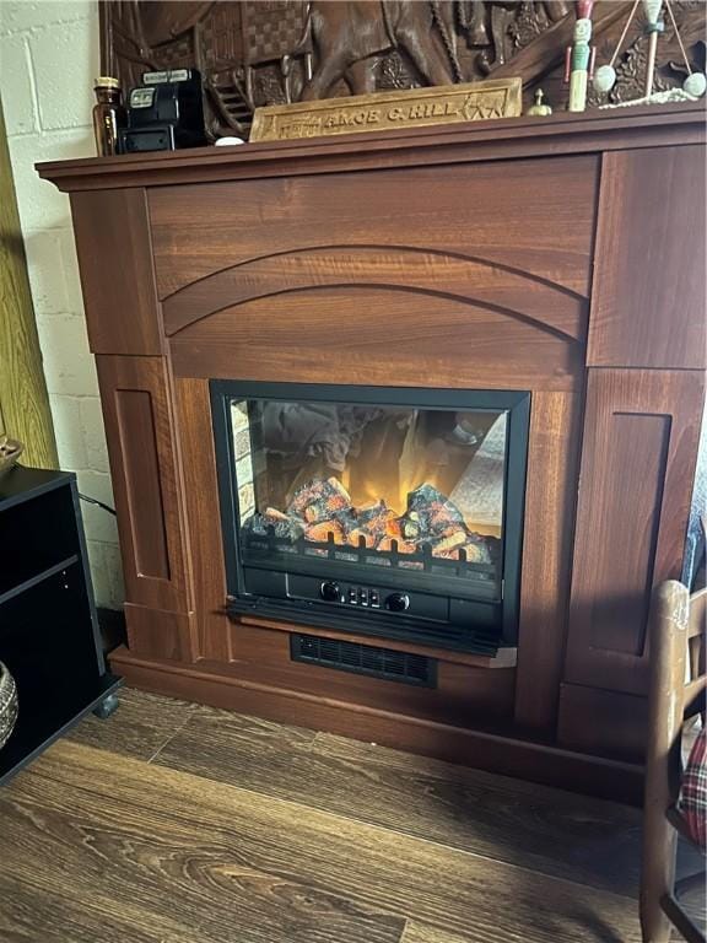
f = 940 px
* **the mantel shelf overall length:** 1.04 m.
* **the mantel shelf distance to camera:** 1.48 m.
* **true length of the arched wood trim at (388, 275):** 0.68 m.
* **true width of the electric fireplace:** 0.59 m.
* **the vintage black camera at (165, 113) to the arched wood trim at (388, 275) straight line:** 0.51 m.
